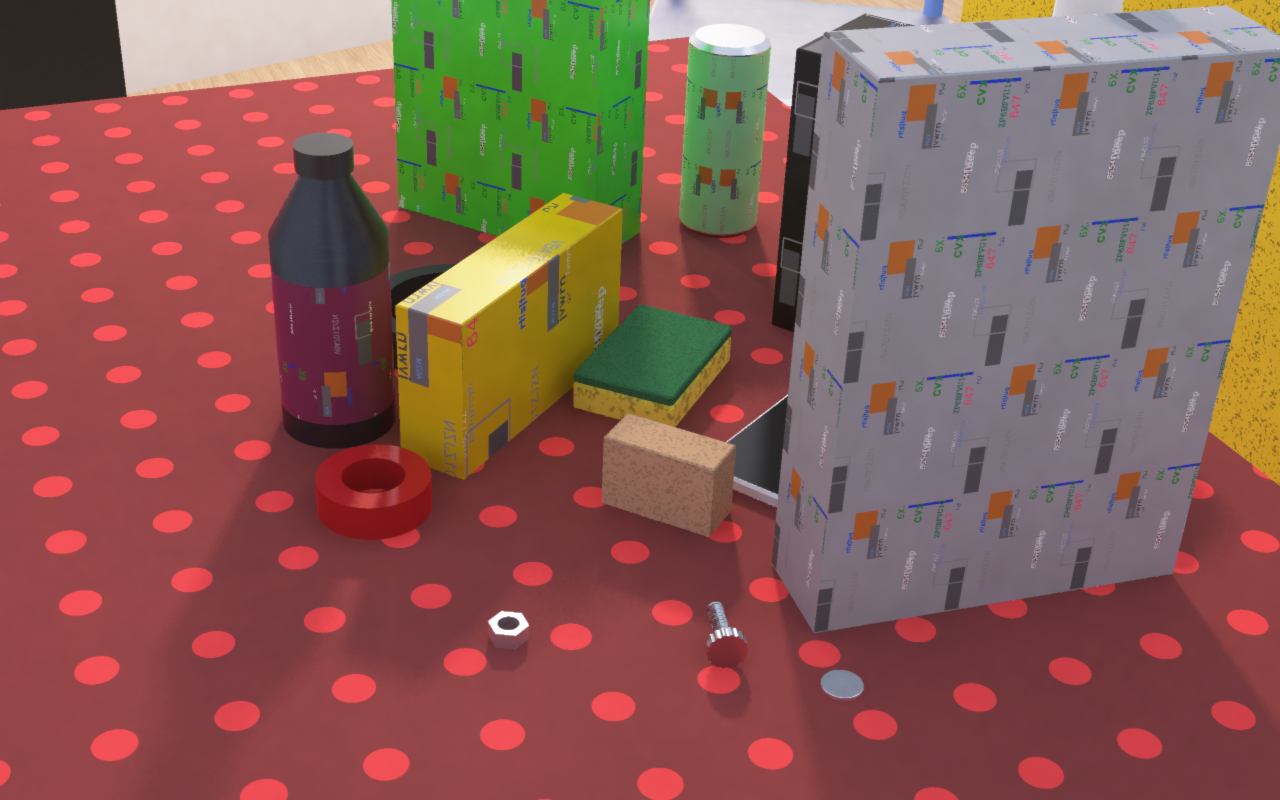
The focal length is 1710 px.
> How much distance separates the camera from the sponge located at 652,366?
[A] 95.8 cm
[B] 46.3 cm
A
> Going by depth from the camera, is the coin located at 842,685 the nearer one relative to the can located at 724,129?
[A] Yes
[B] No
A
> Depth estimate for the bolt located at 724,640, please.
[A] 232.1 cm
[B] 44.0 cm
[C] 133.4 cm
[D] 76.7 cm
D
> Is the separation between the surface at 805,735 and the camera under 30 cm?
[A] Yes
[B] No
B
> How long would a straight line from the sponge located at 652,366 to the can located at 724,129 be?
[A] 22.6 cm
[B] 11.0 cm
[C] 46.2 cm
A
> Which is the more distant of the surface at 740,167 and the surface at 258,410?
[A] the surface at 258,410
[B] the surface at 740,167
B
